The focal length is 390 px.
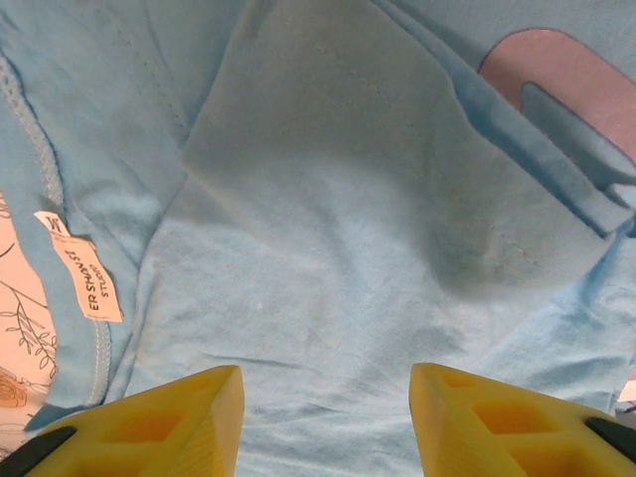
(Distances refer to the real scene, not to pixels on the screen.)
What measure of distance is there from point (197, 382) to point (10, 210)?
0.351ft

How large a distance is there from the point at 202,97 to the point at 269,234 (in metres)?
0.05

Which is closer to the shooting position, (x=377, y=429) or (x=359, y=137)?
(x=359, y=137)

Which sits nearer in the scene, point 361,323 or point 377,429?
point 361,323

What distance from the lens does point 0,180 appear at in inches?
5.09

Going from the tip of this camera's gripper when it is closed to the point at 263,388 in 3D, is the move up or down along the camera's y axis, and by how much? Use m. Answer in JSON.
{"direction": "down", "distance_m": 0.029}

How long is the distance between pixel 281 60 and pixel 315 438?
0.16 m

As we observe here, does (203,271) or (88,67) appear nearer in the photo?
(88,67)

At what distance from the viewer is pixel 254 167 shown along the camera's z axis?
0.12 m

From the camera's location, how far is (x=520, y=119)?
104 mm

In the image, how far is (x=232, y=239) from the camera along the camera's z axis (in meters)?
0.13

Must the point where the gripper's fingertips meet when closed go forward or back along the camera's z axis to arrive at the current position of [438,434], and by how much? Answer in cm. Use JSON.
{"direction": "back", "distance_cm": 1.9}

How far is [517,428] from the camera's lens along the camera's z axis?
2.80 inches

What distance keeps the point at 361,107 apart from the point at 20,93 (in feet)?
0.33

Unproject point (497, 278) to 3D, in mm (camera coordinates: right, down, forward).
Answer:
(56, 13, 122)

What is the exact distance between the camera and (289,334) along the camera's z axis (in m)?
0.15

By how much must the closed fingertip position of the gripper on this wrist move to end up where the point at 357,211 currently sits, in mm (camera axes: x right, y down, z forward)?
(9, -43, 28)

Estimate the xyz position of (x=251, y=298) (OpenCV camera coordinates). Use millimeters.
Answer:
(-25, 22, 142)

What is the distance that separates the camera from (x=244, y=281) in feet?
0.46

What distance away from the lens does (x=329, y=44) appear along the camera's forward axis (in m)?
0.10

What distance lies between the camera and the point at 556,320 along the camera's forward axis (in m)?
0.13

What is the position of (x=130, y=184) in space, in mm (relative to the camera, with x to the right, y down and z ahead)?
(-62, -18, 125)

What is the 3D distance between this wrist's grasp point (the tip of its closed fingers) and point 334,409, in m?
0.08

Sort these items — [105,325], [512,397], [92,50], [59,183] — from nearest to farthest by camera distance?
[512,397] → [92,50] → [59,183] → [105,325]

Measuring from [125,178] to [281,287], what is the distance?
0.06m

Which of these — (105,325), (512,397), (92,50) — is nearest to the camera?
(512,397)

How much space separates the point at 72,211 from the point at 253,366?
8.9cm
